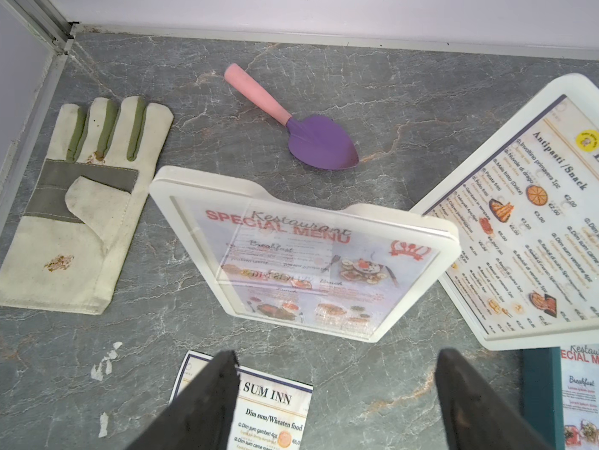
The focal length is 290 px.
Does the white menu holder located at (x=298, y=266) lie closer to the camera than the purple trowel, or farther from it?
Closer.

Relative to the gripper, is the white menu holder located at (x=298, y=266) on the right or the left in this photo?
Left.

If the robot's other arm moved the DIM SUM INN menu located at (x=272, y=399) into line with this gripper, toward which side of the image would it move it?
Right.

